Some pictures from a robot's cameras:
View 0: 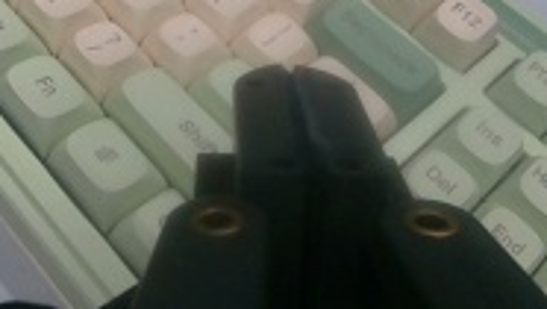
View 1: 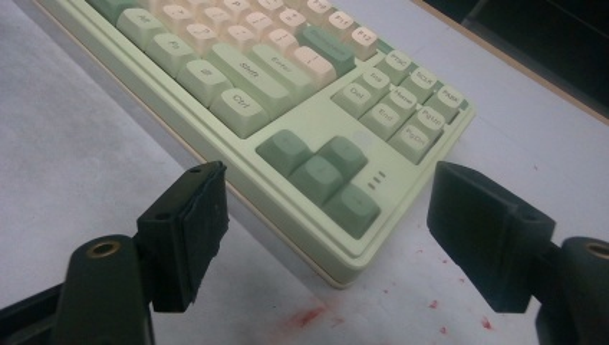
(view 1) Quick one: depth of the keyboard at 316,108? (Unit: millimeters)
162 mm.
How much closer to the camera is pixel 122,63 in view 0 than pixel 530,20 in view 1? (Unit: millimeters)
1091 mm.
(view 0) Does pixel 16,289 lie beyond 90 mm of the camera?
Yes.
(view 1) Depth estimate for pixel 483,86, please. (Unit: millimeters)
298 mm.
